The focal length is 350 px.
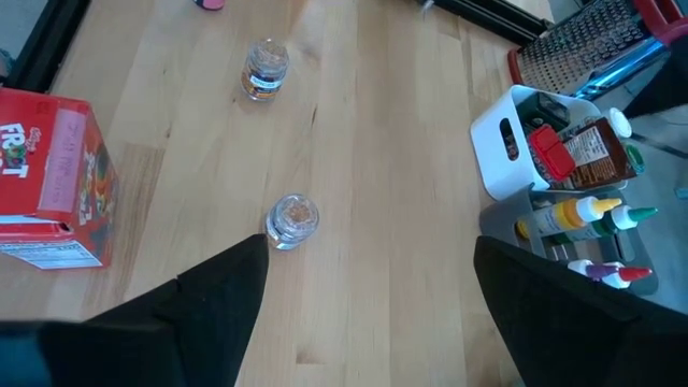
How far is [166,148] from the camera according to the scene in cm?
31.7

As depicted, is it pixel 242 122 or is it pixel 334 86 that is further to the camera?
pixel 334 86

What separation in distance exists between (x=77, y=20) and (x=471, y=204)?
0.47 meters

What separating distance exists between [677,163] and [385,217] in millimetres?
3434

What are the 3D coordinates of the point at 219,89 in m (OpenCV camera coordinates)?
(-0.126, -0.106, 0.360)

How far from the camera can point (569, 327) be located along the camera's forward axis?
6.9cm

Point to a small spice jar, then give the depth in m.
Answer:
(291,218), 0.285 m

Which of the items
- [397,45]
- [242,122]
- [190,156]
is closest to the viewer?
[190,156]

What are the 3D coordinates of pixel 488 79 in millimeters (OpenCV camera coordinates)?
(240, -184, 567)

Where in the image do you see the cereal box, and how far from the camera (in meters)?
(48,177), 0.165 meters

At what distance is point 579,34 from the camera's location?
51.8cm

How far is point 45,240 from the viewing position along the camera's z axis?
0.563ft

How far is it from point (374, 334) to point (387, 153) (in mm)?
206

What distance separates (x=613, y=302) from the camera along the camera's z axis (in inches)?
2.54

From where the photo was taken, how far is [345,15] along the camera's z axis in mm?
478

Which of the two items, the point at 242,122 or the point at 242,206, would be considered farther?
the point at 242,122

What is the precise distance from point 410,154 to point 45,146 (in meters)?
0.36

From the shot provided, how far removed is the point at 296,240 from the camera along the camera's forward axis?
0.969 feet

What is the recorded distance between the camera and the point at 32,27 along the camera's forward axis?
11.97 inches
